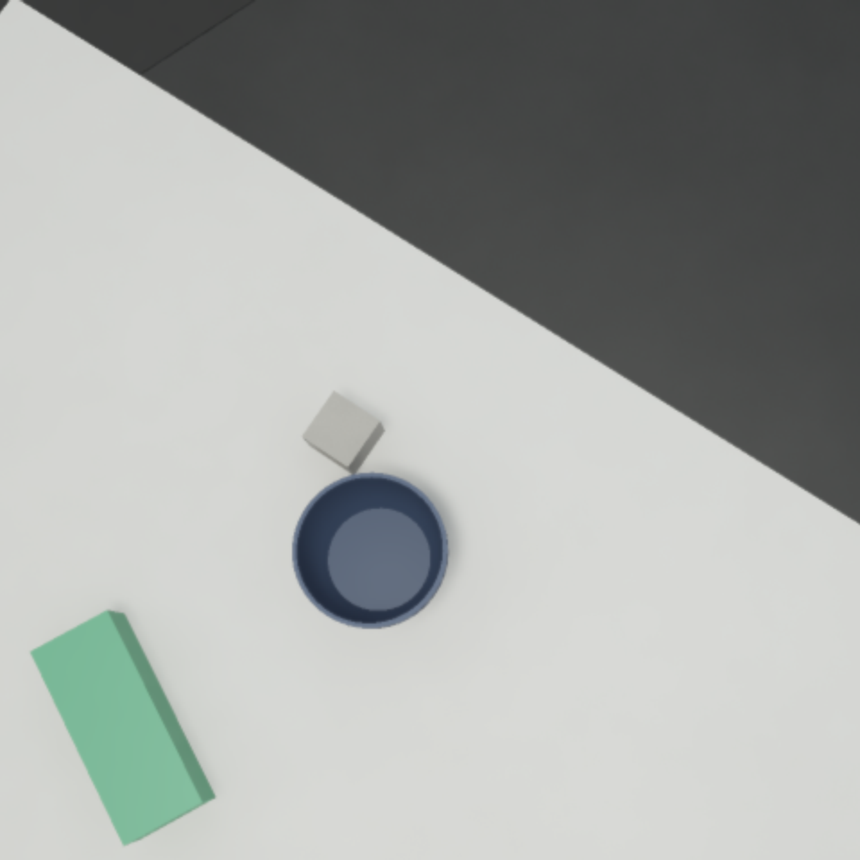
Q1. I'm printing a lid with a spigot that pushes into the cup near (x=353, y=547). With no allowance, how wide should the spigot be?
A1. about 0.05 metres

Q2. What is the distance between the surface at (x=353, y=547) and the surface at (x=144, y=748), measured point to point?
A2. about 0.09 metres

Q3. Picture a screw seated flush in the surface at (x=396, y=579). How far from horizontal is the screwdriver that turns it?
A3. about 90 degrees

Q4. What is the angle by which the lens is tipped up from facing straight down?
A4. about 11 degrees

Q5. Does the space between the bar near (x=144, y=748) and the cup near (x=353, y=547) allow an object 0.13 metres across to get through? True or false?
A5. false

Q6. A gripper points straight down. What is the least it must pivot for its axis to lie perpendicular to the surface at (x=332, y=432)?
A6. about 0 degrees

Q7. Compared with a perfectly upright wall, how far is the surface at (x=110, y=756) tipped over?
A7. about 90 degrees

